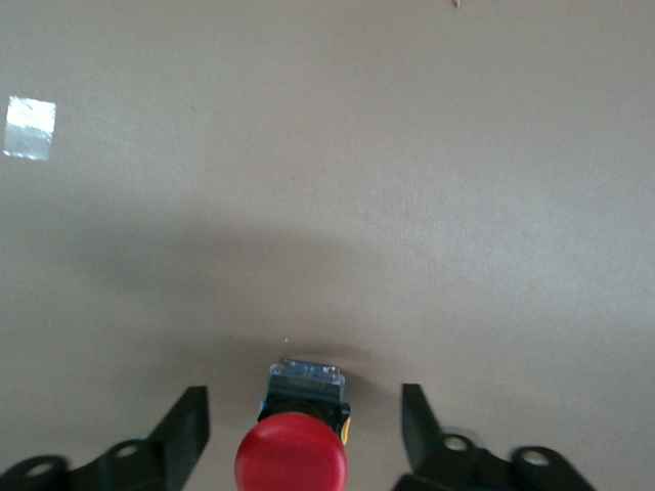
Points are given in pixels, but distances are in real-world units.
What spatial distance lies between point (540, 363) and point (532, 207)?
8.5 centimetres

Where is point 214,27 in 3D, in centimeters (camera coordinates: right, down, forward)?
(-6.1, -11.7, 20.6)

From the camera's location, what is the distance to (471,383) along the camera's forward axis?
21.3 cm

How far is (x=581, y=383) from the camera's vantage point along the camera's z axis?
0.21 metres

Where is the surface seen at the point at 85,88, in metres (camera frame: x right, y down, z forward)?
(-0.129, -0.085, 0.207)

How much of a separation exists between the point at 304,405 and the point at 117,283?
0.406 feet

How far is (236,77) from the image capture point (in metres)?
0.21

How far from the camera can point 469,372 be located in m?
0.21

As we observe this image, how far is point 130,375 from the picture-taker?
21.3cm

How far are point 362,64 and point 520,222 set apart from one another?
11.8 centimetres

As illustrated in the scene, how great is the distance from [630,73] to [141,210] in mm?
268

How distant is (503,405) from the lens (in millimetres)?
214

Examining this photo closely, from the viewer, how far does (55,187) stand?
0.21m

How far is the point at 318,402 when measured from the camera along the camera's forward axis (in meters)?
0.17

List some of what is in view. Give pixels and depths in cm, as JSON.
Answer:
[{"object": "red button", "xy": [291, 464], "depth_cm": 13.3}]
